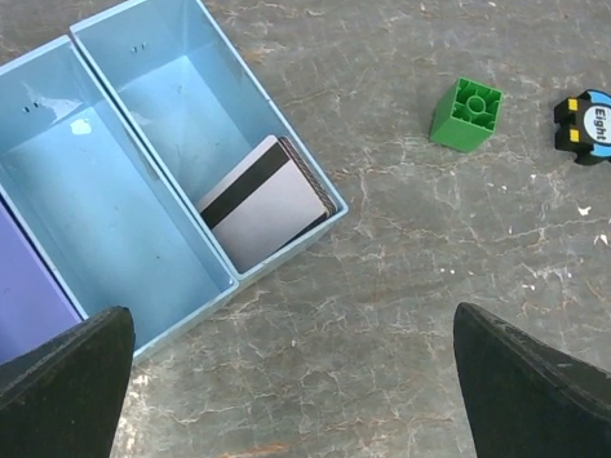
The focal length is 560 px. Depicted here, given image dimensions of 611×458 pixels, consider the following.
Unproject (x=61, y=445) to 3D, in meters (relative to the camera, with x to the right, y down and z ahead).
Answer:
(-0.045, 0.040, 0.101)

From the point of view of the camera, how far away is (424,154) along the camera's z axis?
1.334ft

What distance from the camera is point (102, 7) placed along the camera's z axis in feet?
1.290

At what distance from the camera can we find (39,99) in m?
0.329

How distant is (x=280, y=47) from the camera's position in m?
0.409

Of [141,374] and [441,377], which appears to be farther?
[441,377]

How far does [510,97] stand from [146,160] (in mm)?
281

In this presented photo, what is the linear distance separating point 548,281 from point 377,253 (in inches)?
4.99

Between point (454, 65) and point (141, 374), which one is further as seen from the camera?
point (454, 65)

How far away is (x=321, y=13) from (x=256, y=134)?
4.94 inches

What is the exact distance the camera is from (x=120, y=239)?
351mm

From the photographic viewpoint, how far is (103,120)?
36.7cm

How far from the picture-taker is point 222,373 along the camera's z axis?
34.6 cm

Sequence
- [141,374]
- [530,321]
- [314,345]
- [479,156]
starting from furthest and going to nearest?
[479,156]
[530,321]
[314,345]
[141,374]

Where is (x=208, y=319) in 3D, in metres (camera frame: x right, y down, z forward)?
(-0.062, 0.057, 0.352)

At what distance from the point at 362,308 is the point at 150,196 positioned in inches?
6.18

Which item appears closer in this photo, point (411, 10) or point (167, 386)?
point (167, 386)

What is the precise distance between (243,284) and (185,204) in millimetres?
57

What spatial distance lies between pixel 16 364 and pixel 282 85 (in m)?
0.329

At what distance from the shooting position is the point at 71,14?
1.273 ft

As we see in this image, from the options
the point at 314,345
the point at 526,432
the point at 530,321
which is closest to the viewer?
the point at 526,432

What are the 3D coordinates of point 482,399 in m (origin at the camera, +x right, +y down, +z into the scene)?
(0.039, 0.038, 0.124)

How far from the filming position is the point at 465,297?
1.264 ft
